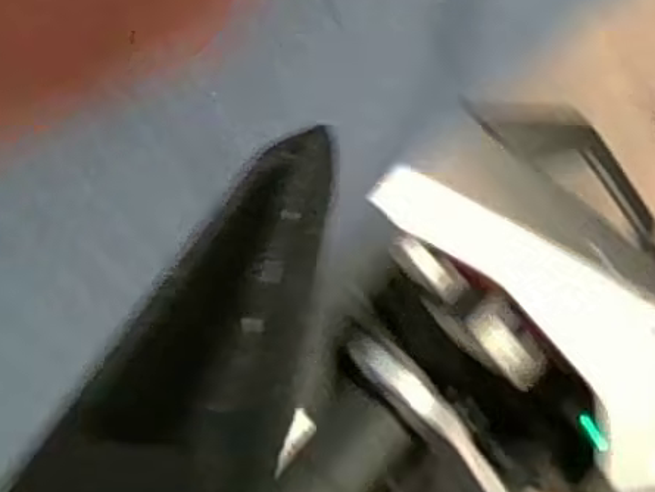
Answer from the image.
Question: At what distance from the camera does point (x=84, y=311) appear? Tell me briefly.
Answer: 6.9 inches.

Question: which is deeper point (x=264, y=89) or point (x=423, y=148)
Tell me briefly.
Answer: Farther: point (x=423, y=148)

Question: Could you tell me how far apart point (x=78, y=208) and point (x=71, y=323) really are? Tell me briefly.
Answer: About 0.8 inches.

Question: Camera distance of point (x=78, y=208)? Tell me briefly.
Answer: About 6.5 inches.

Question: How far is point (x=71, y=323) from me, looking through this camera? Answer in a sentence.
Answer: The camera is 6.8 inches from point (x=71, y=323).

